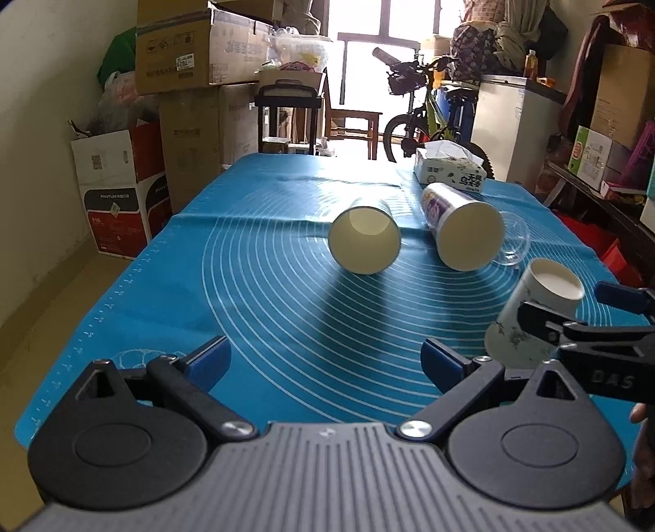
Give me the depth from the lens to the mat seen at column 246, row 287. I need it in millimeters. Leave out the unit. 275
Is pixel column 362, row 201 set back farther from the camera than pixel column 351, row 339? Yes
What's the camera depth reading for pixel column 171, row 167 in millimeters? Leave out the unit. 882
